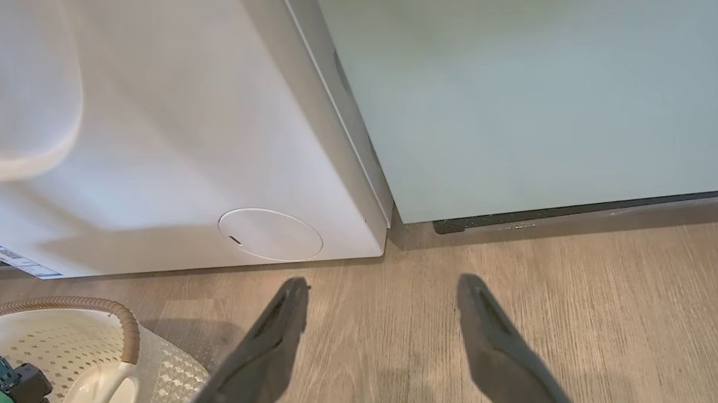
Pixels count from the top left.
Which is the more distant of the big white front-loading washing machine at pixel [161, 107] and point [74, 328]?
Point [74, 328]
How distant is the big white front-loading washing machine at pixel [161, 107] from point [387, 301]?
Around 286mm
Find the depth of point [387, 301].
Around 407mm
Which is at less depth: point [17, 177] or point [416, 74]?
Point [416, 74]
